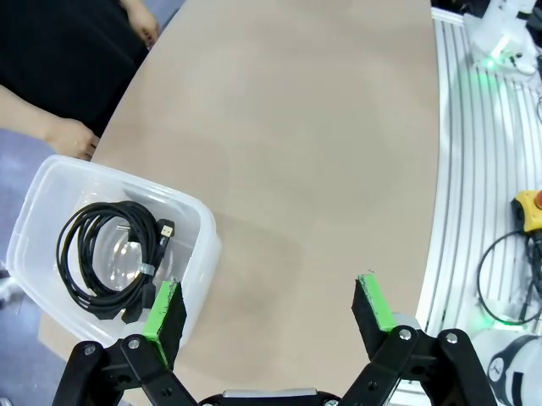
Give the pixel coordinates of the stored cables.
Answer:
[107, 257]

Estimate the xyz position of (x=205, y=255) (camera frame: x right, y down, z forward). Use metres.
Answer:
(-0.071, 0.052, 0.325)

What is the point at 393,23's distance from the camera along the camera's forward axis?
51.9 centimetres

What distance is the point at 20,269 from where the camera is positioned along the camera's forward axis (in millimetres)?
363

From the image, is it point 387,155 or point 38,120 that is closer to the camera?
point 387,155

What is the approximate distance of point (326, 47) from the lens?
0.517 m

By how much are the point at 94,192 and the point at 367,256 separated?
0.450 meters

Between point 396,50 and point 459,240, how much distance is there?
1.260ft

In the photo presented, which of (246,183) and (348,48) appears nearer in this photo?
(246,183)

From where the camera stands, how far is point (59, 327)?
427mm

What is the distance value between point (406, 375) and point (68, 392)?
0.360 ft

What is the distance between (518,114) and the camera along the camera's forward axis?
56.6cm

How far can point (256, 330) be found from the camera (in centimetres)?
38.6

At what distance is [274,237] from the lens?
421 mm

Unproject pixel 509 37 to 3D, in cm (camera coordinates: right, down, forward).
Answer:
(61.2, -43.7, 52.0)

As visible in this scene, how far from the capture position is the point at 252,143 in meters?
0.472

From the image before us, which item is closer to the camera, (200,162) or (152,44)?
(200,162)

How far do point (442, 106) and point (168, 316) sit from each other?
71.2 cm
